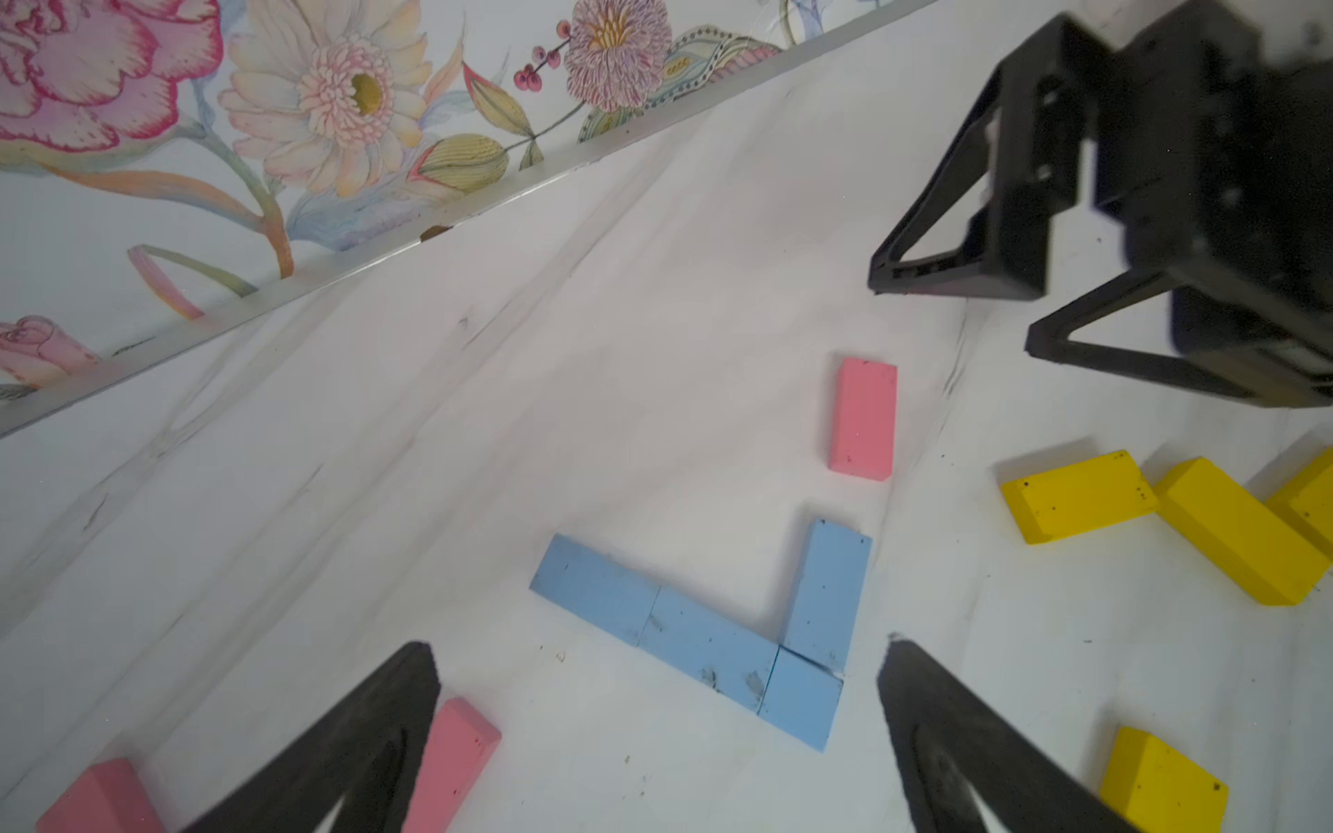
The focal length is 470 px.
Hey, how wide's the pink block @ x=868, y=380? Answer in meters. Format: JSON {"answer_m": 0.032}
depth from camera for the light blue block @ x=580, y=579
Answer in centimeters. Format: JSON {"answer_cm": 23.1}
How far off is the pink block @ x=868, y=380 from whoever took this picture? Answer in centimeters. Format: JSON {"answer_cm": 26.2}
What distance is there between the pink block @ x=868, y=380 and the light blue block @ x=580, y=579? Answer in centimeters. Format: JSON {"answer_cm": 18.4}
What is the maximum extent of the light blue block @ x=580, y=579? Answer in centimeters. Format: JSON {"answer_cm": 5.8}
